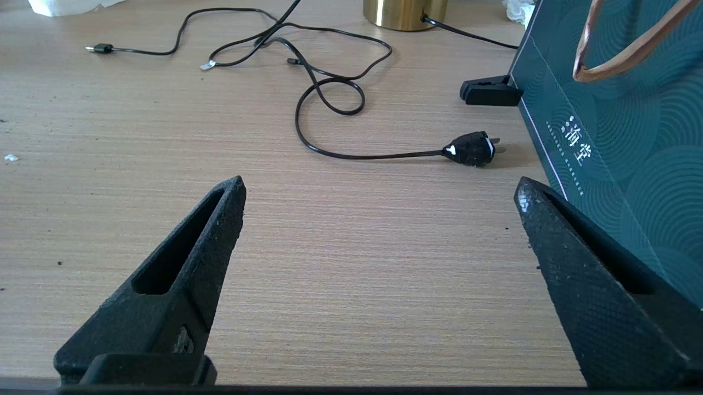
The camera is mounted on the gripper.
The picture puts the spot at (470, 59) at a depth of 474 mm.
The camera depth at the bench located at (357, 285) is 269 mm.
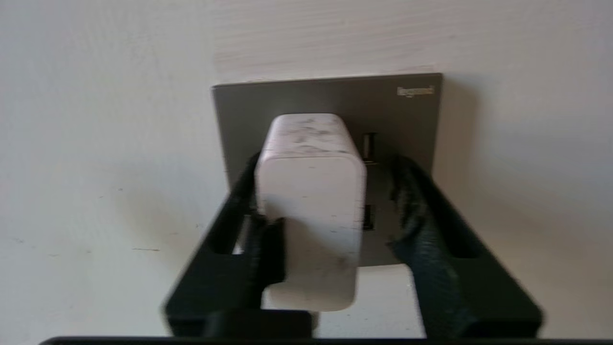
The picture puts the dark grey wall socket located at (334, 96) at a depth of 125 mm.
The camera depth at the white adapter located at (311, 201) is 98 mm.
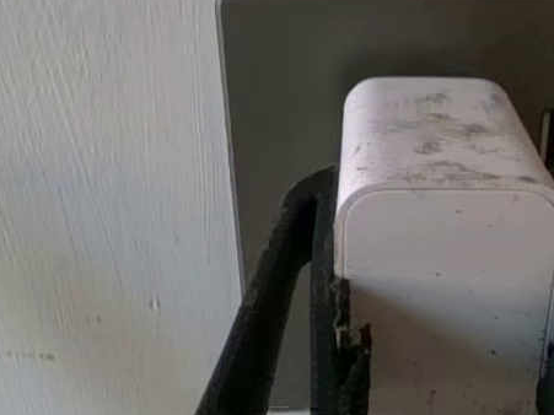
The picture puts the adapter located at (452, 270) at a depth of 102 mm.
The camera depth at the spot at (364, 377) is 106 mm.
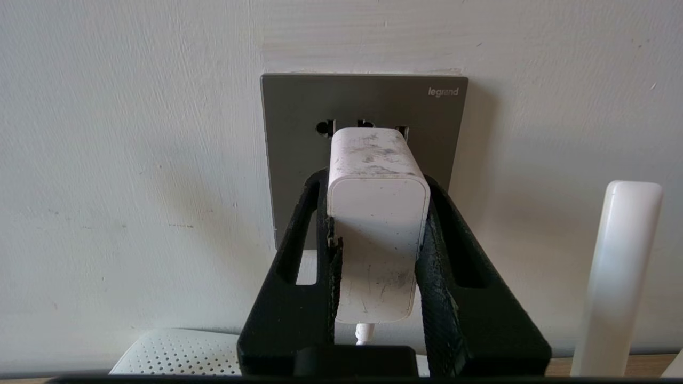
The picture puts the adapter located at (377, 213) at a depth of 103 mm.
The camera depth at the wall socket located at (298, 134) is 161 mm.
